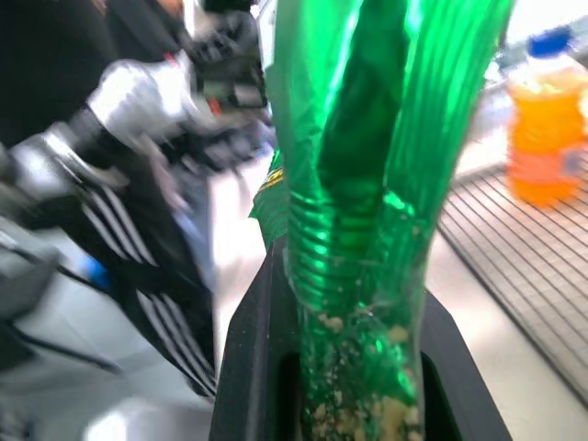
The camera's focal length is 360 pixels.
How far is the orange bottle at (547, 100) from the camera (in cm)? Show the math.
Real size ≈ 15.8 cm
Endpoints: (545, 207), (549, 31)
Size in the image = √((549 - 545)² + (207 - 31)²) = 176 px
Distance from the camera = focal length · real size / size in the image = 360 · 15.8 / 176 = 32.3 cm
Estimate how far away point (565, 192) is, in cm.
34.3
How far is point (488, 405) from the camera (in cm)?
5.9
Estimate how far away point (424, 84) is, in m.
0.046
